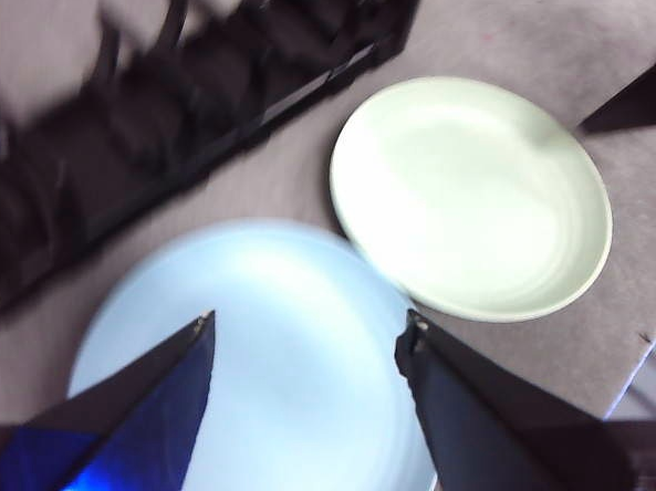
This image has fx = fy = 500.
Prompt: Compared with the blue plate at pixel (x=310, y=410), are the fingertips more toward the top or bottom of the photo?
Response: top

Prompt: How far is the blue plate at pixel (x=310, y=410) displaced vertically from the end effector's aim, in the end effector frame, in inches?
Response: 5.1 down

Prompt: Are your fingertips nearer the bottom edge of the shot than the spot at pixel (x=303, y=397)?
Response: no

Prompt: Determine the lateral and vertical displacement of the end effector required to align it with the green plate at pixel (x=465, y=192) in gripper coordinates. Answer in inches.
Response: 4.6 right; 1.5 down

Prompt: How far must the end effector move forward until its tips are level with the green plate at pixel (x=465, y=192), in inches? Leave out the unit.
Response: 9.8

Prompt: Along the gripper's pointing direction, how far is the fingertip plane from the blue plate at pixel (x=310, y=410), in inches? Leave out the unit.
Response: 4.7

